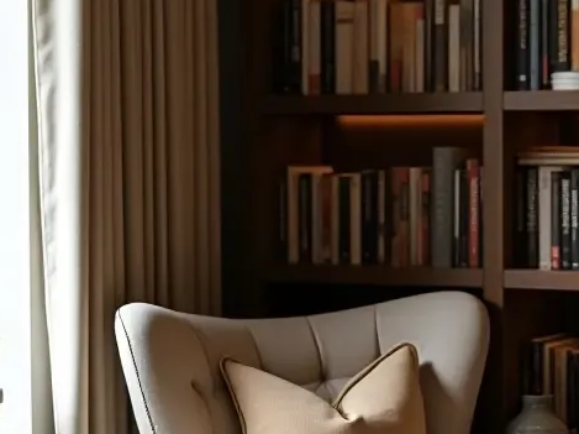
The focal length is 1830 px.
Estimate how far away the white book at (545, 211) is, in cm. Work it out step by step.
Edge pixels: (545, 165), (547, 270)
Real size ≈ 24.5 cm
Size in the image = √((547 - 545)² + (270 - 165)²) = 105 px
Depth = focal length · real size / size in the image = 1830 · 24.5 / 105 = 427.0 cm
